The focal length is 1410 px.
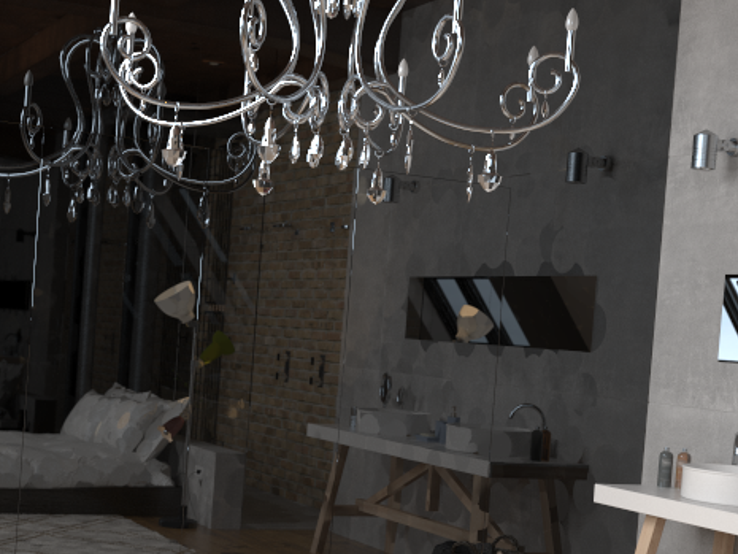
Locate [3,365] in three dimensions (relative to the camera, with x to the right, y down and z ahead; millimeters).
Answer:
(-1358, 330, 5169)

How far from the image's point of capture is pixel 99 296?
5.34 metres

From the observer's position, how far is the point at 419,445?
5992 millimetres

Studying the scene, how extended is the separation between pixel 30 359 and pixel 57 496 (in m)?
0.53

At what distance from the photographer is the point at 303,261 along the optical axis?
5.74 meters

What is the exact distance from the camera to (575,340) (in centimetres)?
636

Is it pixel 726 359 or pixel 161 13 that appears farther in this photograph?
pixel 726 359

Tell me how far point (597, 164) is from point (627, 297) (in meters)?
0.62

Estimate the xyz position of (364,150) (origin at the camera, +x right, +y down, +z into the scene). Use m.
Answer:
(-0.02, -0.39, 4.40)

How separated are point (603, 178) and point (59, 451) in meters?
2.74

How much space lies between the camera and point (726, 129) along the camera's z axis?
6.27 m

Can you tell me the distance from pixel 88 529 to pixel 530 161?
8.19 ft

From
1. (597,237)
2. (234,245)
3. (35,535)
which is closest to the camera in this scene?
(35,535)

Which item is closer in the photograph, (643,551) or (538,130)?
(643,551)

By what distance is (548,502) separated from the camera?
6299 millimetres

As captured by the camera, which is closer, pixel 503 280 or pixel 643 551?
pixel 643 551

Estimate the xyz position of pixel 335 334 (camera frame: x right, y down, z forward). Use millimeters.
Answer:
(-139, 237, 5810)

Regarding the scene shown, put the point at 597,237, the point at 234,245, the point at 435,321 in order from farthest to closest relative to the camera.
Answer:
the point at 597,237 > the point at 435,321 > the point at 234,245

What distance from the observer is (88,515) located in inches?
209

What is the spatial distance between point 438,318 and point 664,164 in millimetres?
1374

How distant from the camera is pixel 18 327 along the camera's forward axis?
5.20 metres

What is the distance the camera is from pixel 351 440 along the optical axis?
19.2ft

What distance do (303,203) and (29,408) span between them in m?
1.39
